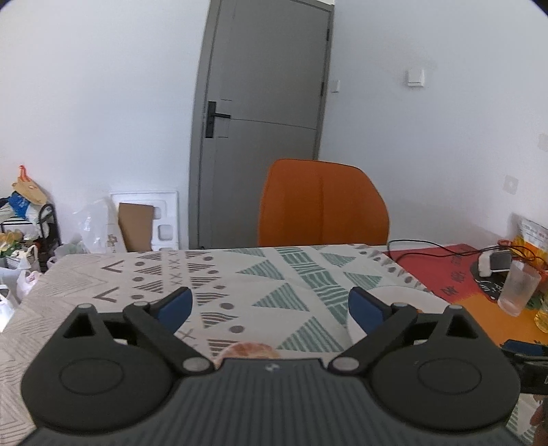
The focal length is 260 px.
### Let me know the depth of pixel (82, 153). Measure in meters.
1.236

### Does pixel (338, 312) lie beyond 0.5 metres of the camera?
no

### For this image, determine the depth of pixel (324, 221). Measure in meters.
0.836

### Next: pixel (264, 347) or pixel (443, 88), which is closer to the camera?
pixel (264, 347)

### Depth of pixel (268, 18) from the viewer? Measure in meters.
1.269

### How far apart, point to point, are pixel (443, 88) and pixel (264, 347)? Measure in meters.
1.106

### What's the range from the camera to pixel (347, 121)? Measure in meters.
1.410

